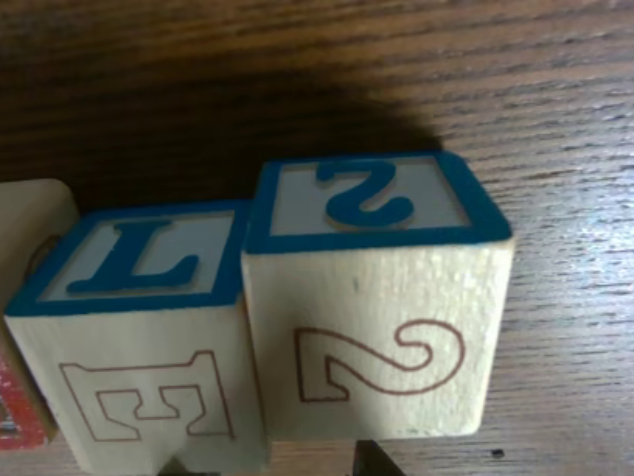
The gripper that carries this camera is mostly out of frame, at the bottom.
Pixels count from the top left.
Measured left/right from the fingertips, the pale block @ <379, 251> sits 11 millimeters right.
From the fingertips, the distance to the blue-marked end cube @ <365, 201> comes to 56 millimeters.
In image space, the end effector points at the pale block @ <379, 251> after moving up.
